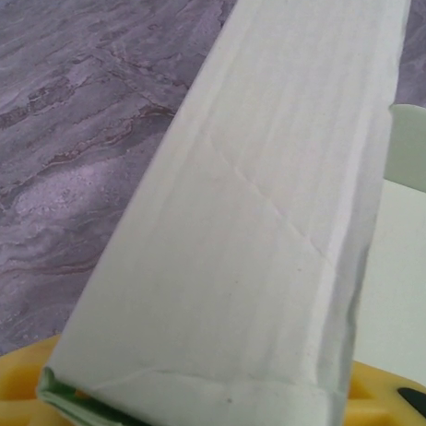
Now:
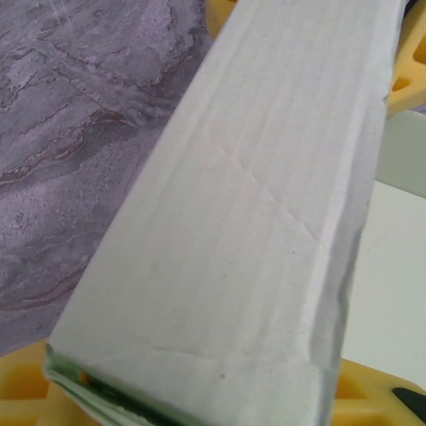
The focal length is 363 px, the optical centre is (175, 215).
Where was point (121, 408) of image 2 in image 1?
on the gripper
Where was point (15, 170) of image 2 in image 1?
[66, 153]
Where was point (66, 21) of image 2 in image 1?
[123, 33]
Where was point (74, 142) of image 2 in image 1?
[122, 131]
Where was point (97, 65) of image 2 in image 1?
[149, 68]
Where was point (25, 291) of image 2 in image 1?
[65, 258]
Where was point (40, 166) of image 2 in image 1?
[89, 150]
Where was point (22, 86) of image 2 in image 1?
[79, 84]
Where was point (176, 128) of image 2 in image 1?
moved
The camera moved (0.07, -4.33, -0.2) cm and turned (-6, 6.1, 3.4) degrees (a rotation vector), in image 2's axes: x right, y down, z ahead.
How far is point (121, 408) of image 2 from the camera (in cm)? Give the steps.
Match in image 1: it moves with the camera, so can't triangulate
Estimated depth ≈ 4.9 cm
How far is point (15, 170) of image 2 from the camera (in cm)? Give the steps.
Match in image 1: (66, 153)
Lens distortion: small
Corrected for the turn = (66, 153) rotated by (6, -6.1, -3.4) degrees = (14, 118)
Shift in y = 118 − 170 = -52 px
Pixels from centre = 118 − 215 = -97 px
Depth = (focal length × move down − pixels from centre × move ahead) ÷ shift = (363 × (-4.33) − (-97) × (-0.2)) ÷ (-52) = (-1571.79 − 19.4) ÷ (-52) = -1591.19 ÷ (-52) = 30.6 cm
